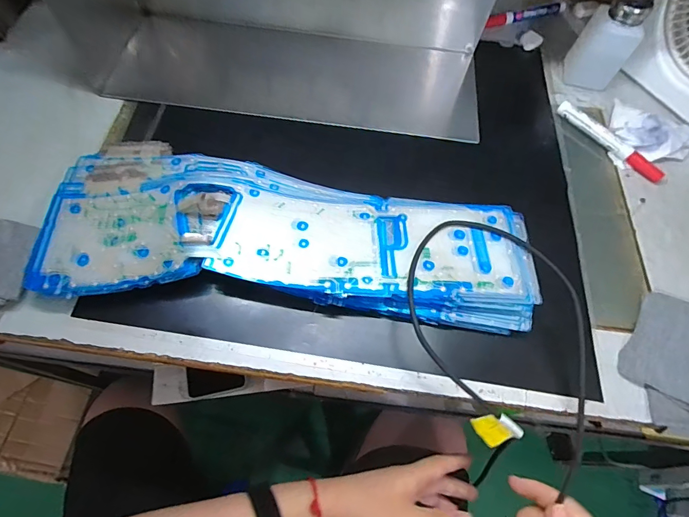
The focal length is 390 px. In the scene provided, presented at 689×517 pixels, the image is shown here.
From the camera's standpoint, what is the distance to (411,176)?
1.531 ft

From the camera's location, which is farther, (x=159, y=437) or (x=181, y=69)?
(x=181, y=69)

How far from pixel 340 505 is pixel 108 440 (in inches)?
15.67

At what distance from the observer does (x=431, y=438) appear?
23.62 inches

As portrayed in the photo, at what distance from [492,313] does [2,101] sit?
643 mm

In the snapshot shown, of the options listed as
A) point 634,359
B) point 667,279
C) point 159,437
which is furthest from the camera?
point 159,437

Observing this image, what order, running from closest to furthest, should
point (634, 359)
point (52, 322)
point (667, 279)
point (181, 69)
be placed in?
point (52, 322) → point (634, 359) → point (667, 279) → point (181, 69)

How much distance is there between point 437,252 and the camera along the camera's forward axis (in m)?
0.38

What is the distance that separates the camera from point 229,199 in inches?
15.15

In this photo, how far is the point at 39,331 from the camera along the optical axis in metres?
0.34

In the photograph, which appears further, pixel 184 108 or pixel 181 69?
pixel 181 69

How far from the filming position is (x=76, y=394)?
89.8cm

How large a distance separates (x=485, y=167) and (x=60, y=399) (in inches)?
40.28

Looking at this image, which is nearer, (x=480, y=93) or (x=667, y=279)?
(x=667, y=279)

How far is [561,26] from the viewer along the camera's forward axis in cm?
61.4

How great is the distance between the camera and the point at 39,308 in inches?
13.74

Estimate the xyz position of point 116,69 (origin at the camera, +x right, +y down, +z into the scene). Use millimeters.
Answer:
(-312, -258, 520)

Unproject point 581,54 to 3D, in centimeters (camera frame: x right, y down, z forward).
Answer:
(30.5, -26.4, 53.0)

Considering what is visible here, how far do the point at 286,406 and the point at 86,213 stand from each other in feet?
2.75

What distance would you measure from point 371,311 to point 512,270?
0.14 m

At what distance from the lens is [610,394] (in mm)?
362

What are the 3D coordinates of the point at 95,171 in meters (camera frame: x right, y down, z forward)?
(-0.262, -0.091, 0.398)

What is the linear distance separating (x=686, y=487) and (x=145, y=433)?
88.9cm
